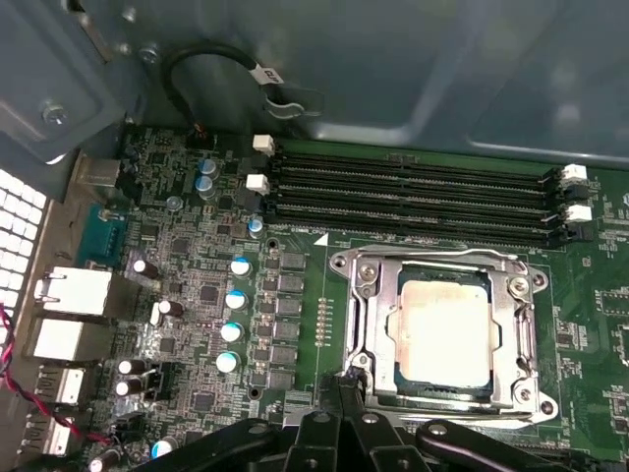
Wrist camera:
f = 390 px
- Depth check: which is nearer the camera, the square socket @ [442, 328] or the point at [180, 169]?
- the square socket @ [442, 328]
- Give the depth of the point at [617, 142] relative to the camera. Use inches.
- approx. 7.2in
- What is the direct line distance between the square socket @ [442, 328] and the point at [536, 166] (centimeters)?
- approx. 10.0cm
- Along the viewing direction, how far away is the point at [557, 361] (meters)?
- approx. 0.174m
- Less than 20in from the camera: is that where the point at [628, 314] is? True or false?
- true
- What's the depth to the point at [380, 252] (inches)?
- approx. 7.1in
